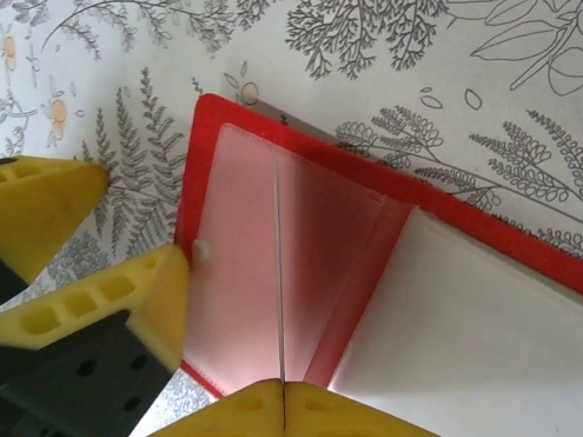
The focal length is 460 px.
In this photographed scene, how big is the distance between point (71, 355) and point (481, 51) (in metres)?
0.130

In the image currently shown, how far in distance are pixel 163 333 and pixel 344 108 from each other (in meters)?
0.089

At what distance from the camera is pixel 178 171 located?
0.182 metres

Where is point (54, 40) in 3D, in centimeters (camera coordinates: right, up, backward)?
(-11.5, 8.6, -22.0)

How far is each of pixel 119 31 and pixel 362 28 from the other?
11.3cm

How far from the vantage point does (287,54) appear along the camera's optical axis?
144mm

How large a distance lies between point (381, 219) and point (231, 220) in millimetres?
55

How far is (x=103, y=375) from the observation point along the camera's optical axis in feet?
0.429

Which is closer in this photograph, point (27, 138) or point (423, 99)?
point (423, 99)

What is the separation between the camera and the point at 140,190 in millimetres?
197

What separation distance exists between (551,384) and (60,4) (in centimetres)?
24.3

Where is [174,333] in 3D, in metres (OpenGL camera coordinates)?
(-0.039, -0.038, -0.151)

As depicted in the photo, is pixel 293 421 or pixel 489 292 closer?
pixel 293 421

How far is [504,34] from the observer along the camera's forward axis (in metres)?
0.108

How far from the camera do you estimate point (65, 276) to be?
0.250 meters

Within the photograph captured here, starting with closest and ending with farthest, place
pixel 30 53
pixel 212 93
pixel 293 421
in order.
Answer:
pixel 293 421, pixel 212 93, pixel 30 53

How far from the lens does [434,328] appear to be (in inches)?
5.02

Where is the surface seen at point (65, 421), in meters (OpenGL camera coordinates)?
(-0.065, -0.058, -0.128)

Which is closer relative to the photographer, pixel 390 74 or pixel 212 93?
pixel 390 74

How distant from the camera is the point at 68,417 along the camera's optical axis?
0.422 ft

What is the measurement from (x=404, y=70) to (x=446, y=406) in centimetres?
9.4

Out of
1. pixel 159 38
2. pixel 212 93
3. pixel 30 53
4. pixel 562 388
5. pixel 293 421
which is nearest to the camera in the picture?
pixel 293 421

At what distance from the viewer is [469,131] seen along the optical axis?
0.116m
